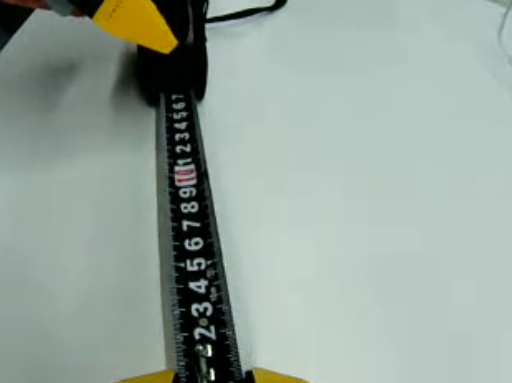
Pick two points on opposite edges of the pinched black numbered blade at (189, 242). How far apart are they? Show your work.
True size ≈ 2.3 cm
Endpoints: (162, 247), (219, 238)
Size in the image = sqrt((219 - 162)^2 + (247 - 238)^2) = 58 px
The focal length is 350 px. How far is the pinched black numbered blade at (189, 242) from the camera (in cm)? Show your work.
Distance = focal length * true size / size in the image = 350 * 2.3 / 58 = 13.9 cm
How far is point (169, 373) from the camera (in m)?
0.10
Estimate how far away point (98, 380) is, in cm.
12.8
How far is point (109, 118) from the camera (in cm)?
22.7
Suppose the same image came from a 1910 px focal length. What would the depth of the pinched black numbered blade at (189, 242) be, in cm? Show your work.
Distance = focal length * true size / size in the image = 1910 * 2.3 / 58 = 75.7 cm
